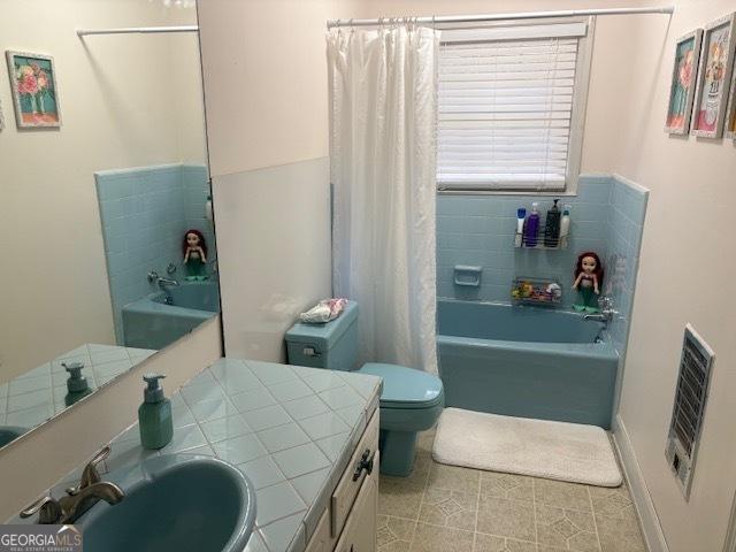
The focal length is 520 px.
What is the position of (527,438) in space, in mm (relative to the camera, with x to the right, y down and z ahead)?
(825, 843, 2715)

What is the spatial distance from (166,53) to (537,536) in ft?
7.07

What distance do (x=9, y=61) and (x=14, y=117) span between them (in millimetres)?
100

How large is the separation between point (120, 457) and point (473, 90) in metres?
2.84

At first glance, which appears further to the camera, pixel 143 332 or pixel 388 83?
pixel 388 83

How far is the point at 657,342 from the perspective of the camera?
83.6 inches

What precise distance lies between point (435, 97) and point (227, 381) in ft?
5.42

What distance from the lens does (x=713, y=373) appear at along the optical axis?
5.01 feet

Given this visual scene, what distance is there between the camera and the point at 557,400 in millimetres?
2838

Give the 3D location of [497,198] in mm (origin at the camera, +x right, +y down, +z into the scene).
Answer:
(821, -493, 3328)

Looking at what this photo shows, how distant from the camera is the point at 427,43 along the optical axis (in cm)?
245

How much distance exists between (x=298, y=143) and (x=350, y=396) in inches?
49.0

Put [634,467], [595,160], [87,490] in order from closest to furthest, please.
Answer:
[87,490]
[634,467]
[595,160]

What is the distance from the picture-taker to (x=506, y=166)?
3.31 meters

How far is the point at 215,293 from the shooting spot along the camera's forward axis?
168 centimetres

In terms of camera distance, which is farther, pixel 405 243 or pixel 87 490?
pixel 405 243

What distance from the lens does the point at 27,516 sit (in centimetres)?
97

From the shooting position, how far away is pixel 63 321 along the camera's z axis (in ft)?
3.77

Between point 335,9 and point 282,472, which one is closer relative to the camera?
point 282,472

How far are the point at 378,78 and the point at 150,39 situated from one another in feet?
4.48

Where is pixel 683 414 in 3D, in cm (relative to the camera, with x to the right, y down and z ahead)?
(104, 46, 173)

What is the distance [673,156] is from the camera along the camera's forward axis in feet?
6.82

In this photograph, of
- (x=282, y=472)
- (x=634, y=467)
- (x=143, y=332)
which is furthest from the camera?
(x=634, y=467)
